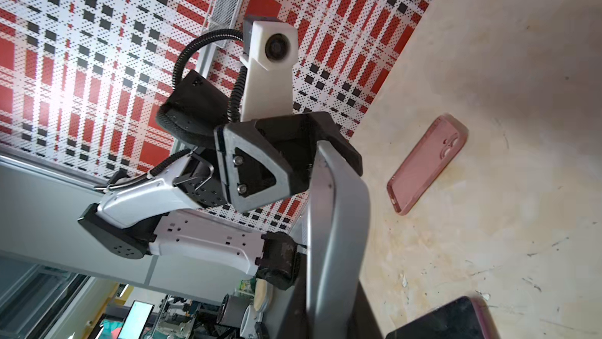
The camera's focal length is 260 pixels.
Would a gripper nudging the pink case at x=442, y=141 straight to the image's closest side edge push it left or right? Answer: right
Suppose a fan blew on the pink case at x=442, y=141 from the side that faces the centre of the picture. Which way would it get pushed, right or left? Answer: right
